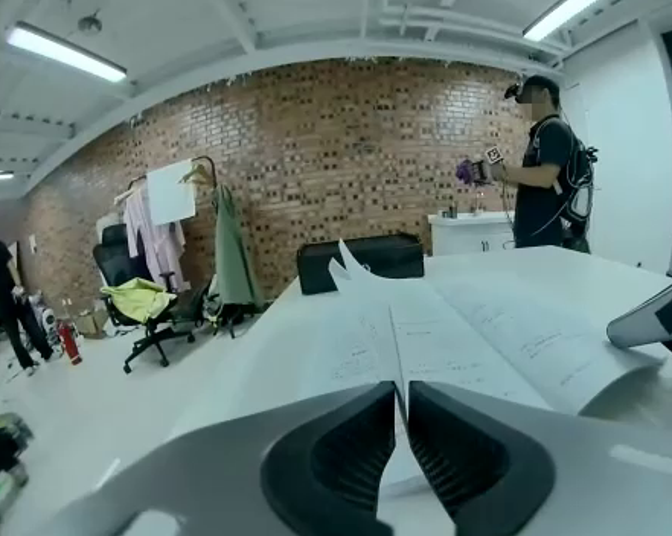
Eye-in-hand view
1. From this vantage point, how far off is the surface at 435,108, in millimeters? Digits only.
1767
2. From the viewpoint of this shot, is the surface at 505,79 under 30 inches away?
No
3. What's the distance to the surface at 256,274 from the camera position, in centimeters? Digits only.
232.1
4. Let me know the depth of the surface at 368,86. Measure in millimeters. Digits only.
1796
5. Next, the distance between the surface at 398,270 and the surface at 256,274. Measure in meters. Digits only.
2.108
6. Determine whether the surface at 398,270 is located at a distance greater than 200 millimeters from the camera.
Yes
